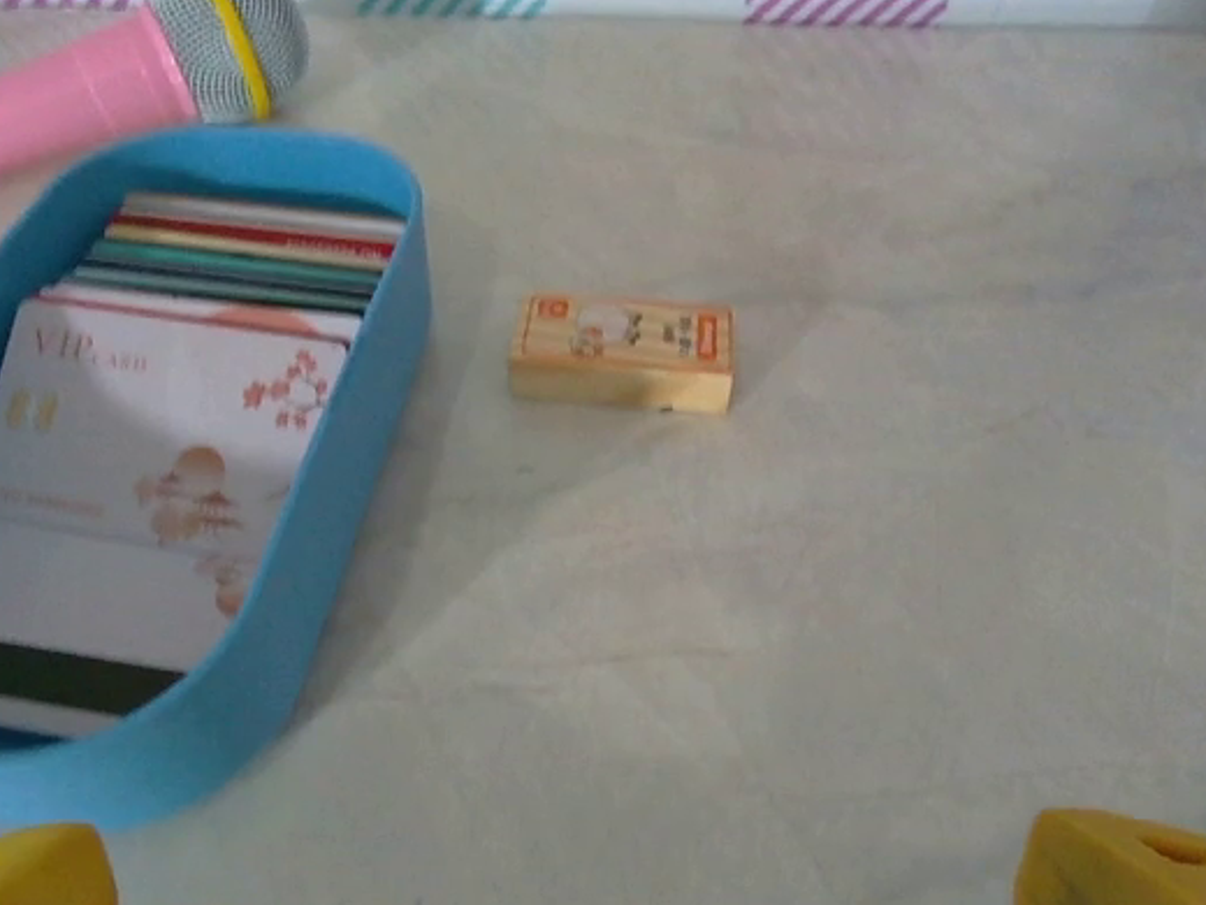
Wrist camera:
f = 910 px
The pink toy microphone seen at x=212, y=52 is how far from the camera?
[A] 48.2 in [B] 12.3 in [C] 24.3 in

[B] 12.3 in

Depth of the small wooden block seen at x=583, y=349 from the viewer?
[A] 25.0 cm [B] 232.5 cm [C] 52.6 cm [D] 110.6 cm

[A] 25.0 cm

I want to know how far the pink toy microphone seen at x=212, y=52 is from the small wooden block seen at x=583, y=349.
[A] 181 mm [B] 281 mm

[A] 181 mm

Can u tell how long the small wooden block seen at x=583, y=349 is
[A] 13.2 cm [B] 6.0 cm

[B] 6.0 cm

